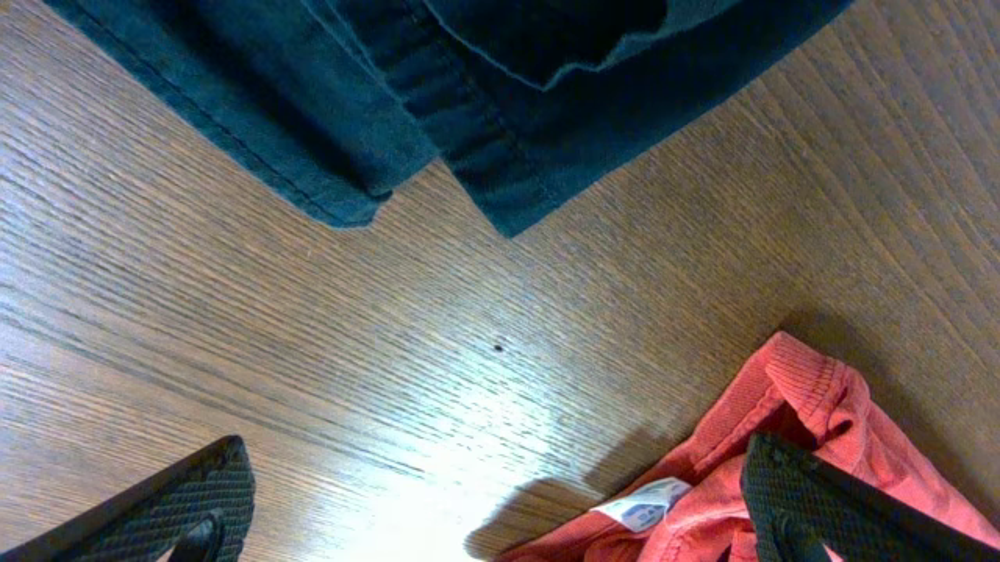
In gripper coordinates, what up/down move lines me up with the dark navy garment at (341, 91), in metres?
Up by 0.063 metres
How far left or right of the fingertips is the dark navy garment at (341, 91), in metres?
Left by 0.028 metres
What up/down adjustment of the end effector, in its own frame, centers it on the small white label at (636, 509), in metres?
Down by 0.100 metres
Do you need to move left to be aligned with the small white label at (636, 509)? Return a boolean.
False
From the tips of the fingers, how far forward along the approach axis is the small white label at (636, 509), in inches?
2.8 inches
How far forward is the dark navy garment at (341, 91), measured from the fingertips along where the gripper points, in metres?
0.025 metres
